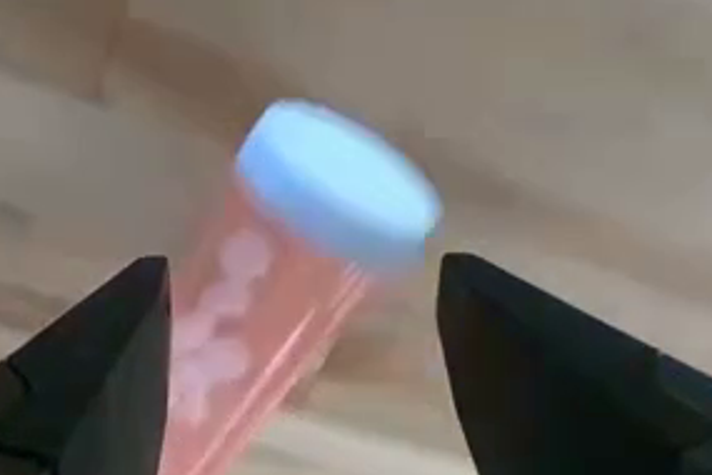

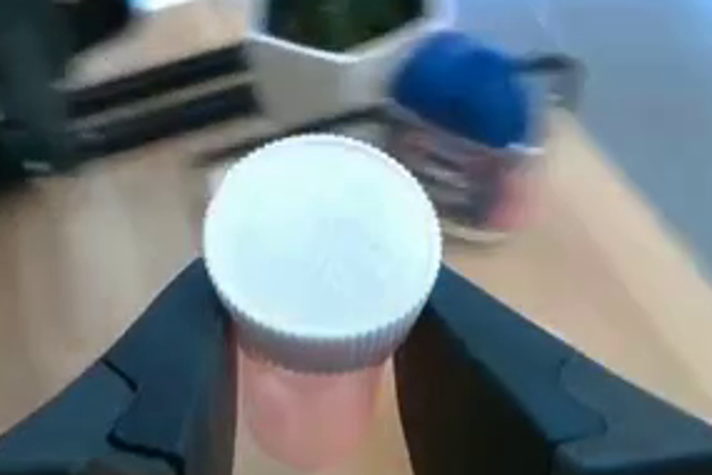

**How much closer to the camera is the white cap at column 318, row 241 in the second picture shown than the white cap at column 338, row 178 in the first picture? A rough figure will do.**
30 mm

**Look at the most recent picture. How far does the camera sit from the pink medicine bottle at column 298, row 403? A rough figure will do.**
111 mm

